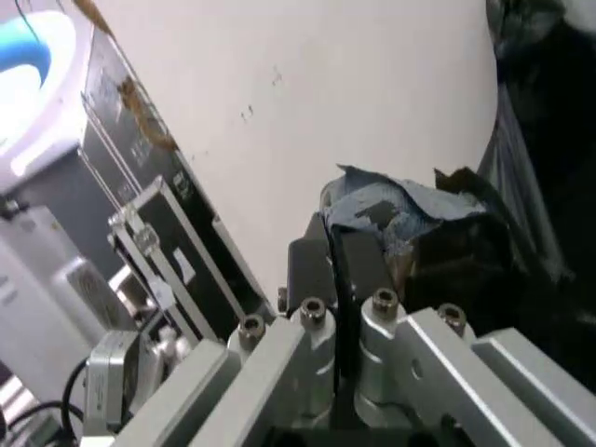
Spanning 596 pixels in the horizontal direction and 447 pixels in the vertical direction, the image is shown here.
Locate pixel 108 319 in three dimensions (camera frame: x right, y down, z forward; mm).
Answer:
(-988, 369, 1589)

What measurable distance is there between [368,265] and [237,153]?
2.063ft

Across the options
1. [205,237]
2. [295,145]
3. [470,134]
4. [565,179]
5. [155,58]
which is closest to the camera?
[565,179]

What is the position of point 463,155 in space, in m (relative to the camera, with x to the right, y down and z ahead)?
(0.224, -0.072, 0.403)

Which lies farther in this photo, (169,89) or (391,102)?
(169,89)

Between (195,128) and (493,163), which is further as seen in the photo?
(195,128)

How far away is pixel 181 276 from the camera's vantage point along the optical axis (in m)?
1.225

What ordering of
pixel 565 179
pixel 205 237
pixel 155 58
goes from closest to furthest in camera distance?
pixel 565 179
pixel 155 58
pixel 205 237

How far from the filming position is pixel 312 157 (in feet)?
1.859

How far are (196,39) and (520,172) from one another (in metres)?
0.573

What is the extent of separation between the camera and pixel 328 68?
0.461 m

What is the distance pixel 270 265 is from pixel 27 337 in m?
1.234

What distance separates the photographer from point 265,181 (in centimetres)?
68.4

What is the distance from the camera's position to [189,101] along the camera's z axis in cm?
71.3

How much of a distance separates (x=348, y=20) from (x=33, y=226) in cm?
178.7

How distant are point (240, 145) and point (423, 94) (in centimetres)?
40.5

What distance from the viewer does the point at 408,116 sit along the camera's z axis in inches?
16.69

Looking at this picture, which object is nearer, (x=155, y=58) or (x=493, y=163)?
(x=493, y=163)

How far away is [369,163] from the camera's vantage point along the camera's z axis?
19.63 inches

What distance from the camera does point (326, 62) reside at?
0.459 m

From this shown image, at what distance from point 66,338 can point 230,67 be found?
135.5cm

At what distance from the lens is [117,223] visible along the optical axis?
1.104 metres

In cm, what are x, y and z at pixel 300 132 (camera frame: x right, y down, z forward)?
(0.9, -12.9, 55.6)
